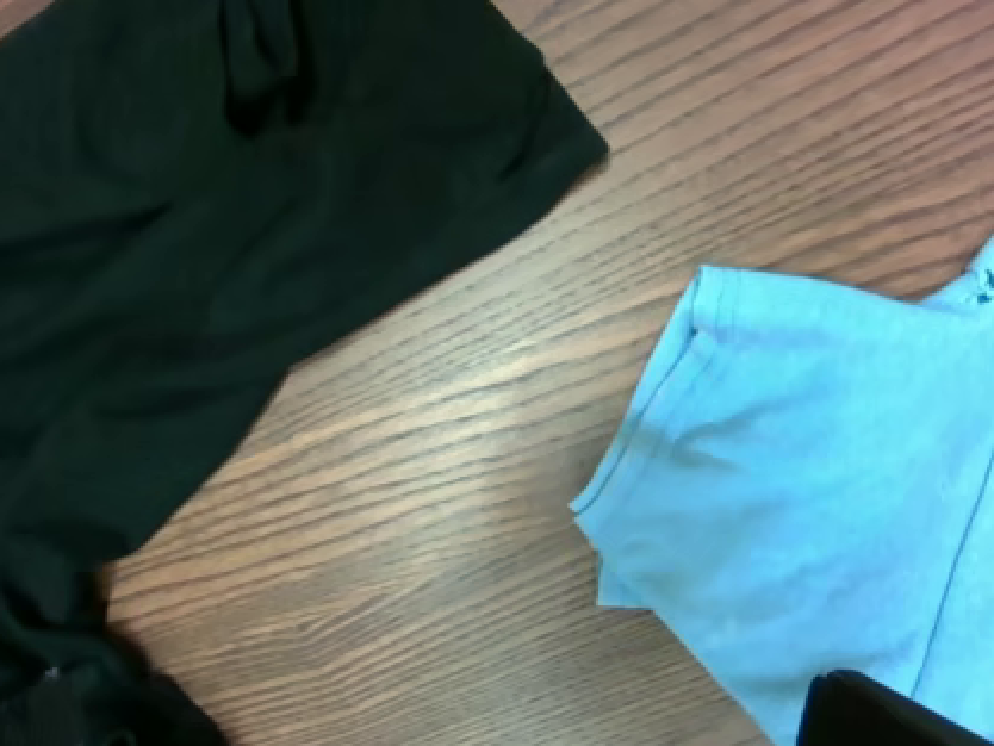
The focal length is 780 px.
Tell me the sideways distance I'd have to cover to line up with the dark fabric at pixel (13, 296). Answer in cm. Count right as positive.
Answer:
-18.8
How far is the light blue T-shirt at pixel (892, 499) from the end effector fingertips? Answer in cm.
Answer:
24.8
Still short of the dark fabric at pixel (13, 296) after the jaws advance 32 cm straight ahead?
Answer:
no
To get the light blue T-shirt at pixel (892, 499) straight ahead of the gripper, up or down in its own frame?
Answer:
down
